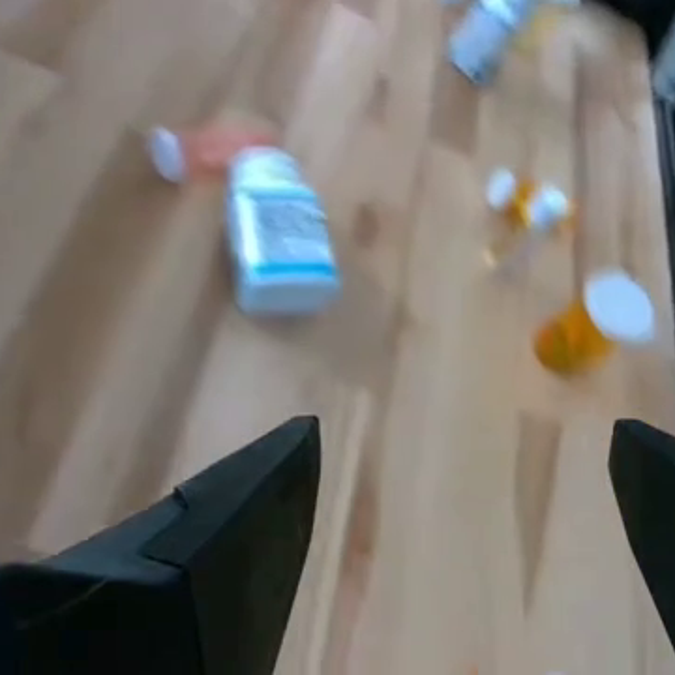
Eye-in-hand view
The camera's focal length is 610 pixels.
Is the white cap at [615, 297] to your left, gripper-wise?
No
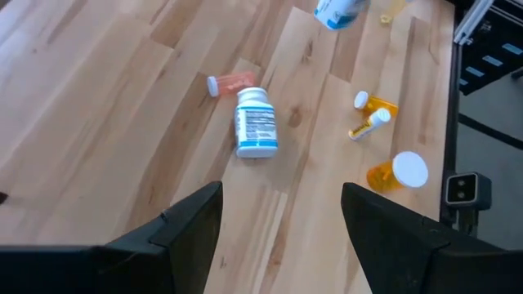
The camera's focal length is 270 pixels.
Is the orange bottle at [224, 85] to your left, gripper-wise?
Yes
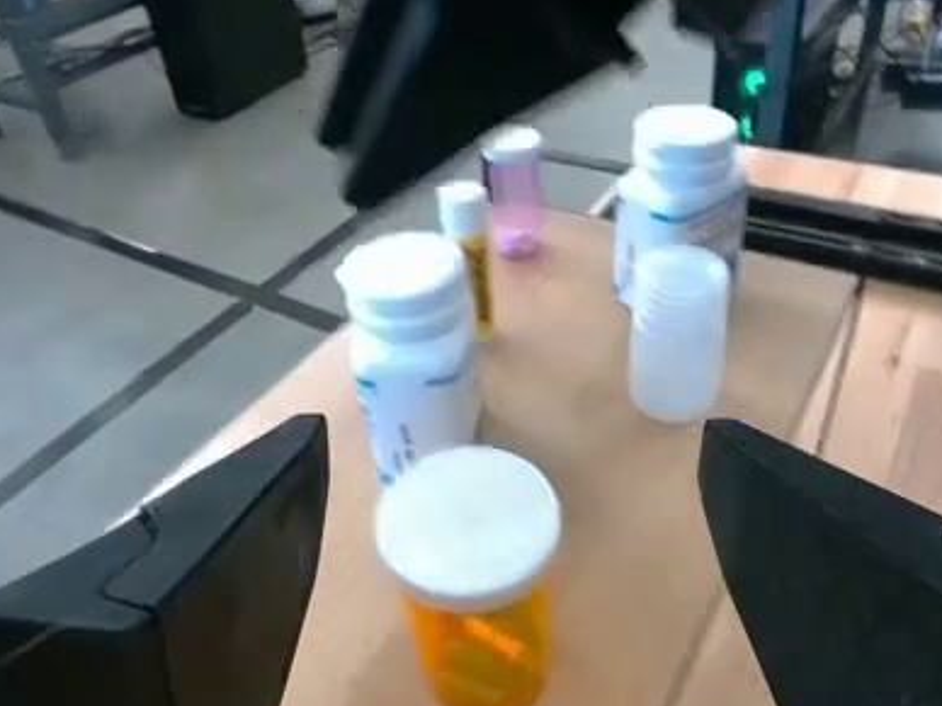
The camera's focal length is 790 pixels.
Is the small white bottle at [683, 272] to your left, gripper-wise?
No
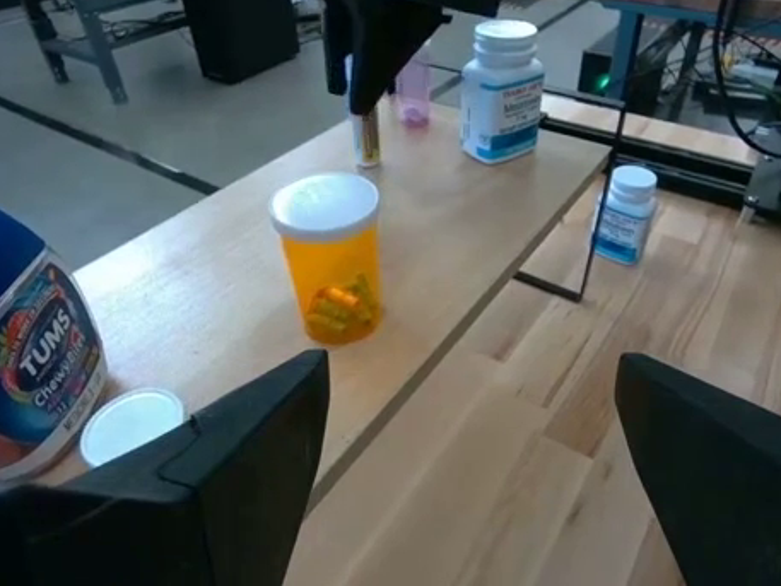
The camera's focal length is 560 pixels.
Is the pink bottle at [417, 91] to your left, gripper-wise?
Yes
